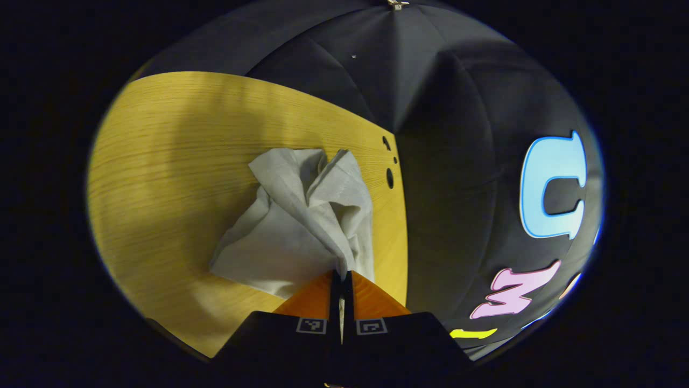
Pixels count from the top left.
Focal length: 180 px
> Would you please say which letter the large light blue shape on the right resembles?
The letter U
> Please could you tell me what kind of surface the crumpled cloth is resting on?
A light wood-grain tabletop
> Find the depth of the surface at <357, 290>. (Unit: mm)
99
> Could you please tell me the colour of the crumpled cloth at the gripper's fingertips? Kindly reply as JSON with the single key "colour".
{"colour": "light grey"}
